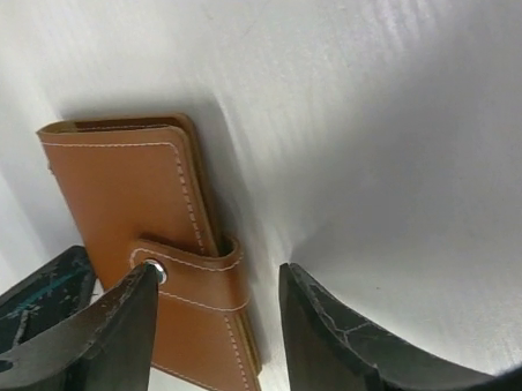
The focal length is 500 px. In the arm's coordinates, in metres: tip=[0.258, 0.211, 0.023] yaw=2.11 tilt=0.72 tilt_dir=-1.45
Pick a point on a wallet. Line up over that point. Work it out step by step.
Wallet: pixel (127, 165)
Spot straight below the gripper: (218, 270)
Offset right in the picture ≈ -0.035 m
Offset up in the picture ≈ 0.023 m
Picture right, in the arm's axes = (cos(yaw), sin(yaw)) = (cos(2.11), sin(2.11)) = (-0.513, 0.858)
Picture up, in the arm's axes = (-sin(yaw), cos(yaw)) = (-0.858, -0.513)
Move = offset right · picture right + offset up · picture up = -0.035 · (-0.513, 0.858) + 0.023 · (-0.858, -0.513) = (-0.002, -0.042) m
New position = tip + move = (0.258, 0.211) + (-0.002, -0.042) = (0.256, 0.169) m
Length of the move = √((-0.002)² + (-0.042)²) = 0.042 m
Lined up before moving (within 0.02 m)? 0.042 ≥ 0.02, so no
